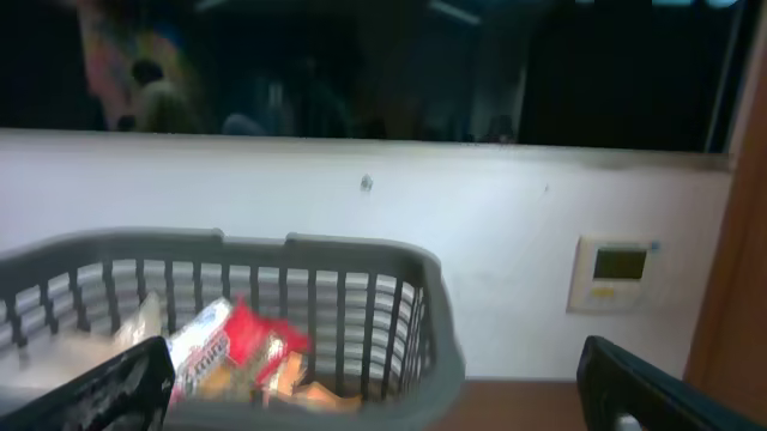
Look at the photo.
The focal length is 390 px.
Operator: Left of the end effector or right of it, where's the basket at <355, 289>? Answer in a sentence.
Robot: Relative to my fingers, the basket at <355, 289> is on my left.
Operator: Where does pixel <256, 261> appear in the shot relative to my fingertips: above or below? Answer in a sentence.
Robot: Pixel <256, 261> appears above the fingertips in the shot.
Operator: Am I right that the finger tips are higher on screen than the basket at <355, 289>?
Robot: No.
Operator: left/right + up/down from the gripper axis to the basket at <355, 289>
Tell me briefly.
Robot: You'd move 0.032 meters to the left and 0.204 meters down.
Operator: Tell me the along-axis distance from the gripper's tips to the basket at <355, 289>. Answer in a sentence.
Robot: In the pointing direction, the distance still to close between the jaws and the basket at <355, 289> is 0.315 meters.
